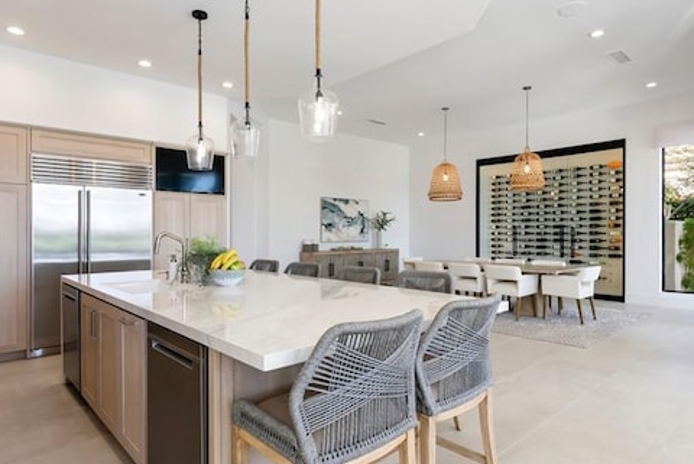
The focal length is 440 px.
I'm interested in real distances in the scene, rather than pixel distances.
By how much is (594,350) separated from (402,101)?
160 inches

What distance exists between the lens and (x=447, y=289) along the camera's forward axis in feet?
9.51

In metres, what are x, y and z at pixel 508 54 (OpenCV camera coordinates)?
(1.72, -1.92, 4.67)

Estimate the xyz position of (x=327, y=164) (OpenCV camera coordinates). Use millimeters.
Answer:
(-384, -1316, 8290)

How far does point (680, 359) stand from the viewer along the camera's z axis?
4.20 meters

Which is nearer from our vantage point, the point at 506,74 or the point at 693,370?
the point at 693,370

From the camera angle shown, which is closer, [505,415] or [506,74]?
[505,415]

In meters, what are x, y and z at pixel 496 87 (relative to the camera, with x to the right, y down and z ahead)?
(2.01, -1.97, 5.90)

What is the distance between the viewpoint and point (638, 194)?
7.05 m

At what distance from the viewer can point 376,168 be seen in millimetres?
9380

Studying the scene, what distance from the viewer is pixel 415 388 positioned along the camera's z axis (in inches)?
67.9

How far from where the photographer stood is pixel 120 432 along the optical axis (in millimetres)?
2300

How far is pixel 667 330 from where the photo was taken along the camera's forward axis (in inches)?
211

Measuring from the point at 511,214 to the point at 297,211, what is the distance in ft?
13.5

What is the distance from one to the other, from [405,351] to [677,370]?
3.54 metres

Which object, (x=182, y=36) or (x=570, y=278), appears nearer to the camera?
(x=182, y=36)

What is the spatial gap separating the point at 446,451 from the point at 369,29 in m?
2.94

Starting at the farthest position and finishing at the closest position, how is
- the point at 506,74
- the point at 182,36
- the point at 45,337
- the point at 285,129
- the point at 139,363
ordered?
the point at 285,129 → the point at 506,74 → the point at 45,337 → the point at 182,36 → the point at 139,363

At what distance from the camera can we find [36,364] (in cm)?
393

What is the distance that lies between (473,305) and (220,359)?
3.22 feet

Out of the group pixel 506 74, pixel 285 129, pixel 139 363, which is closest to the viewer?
pixel 139 363

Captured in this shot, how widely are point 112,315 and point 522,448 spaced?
2.36 m

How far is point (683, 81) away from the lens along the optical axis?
5.90 meters
